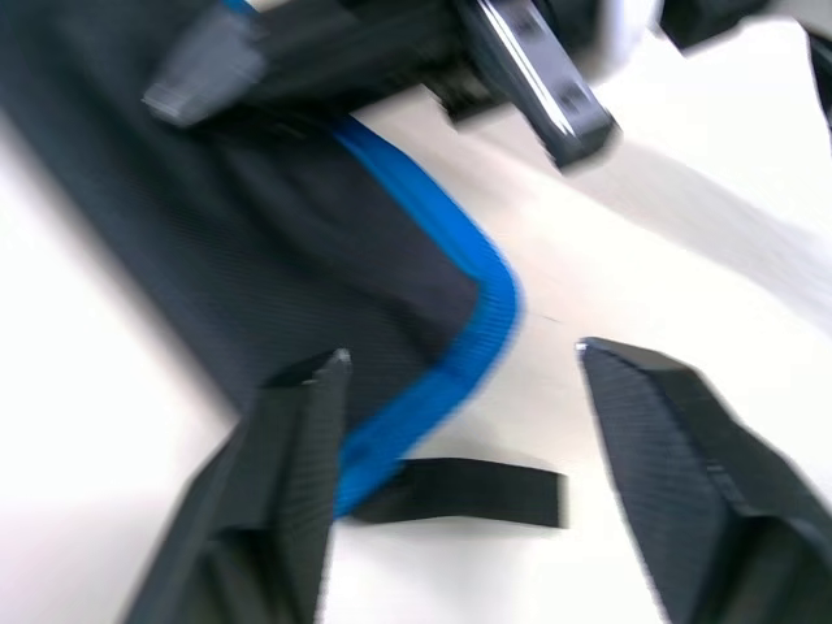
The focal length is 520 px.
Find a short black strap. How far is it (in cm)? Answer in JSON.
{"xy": [432, 488], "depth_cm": 12.7}
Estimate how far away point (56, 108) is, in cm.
12.7
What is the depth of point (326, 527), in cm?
7.9
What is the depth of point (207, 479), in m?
0.065
